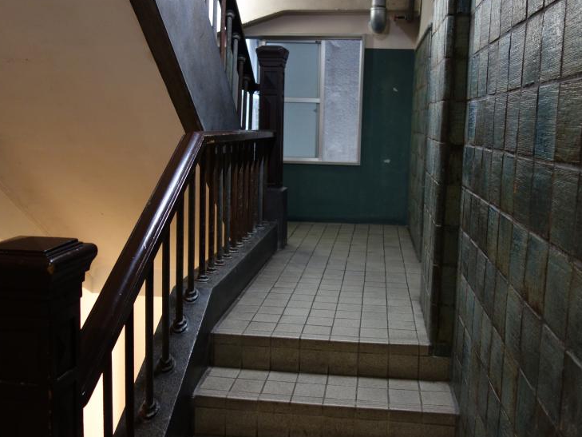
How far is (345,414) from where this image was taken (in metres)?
2.51

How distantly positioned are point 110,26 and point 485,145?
182cm

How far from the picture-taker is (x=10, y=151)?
3759 millimetres

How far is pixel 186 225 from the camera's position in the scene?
4.34 metres

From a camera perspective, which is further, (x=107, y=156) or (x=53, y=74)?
(x=107, y=156)

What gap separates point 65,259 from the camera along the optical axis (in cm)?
138

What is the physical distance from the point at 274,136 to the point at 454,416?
8.70 feet

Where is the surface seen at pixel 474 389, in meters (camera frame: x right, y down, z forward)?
(0.67, 0.62, 2.13)

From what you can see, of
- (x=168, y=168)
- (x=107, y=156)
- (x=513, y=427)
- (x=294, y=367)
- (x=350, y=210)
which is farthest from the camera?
(x=350, y=210)

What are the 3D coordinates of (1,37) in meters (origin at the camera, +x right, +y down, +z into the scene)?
(-1.40, -0.88, 2.87)

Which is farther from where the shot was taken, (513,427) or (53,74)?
(53,74)

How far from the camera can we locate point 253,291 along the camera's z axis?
3.49m

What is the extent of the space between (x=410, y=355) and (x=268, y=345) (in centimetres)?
67

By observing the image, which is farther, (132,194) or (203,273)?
(132,194)

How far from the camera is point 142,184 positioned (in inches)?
159

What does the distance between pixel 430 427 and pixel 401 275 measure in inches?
66.4

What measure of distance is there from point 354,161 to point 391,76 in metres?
0.96

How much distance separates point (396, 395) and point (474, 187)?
1.03 meters

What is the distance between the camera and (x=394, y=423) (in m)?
2.50

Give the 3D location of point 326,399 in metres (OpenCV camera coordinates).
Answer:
(0.15, 0.78, 2.57)

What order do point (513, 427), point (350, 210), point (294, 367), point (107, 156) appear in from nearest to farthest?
point (513, 427) < point (294, 367) < point (107, 156) < point (350, 210)

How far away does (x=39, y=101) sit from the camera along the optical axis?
10.9ft

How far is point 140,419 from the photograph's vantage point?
2.23 metres
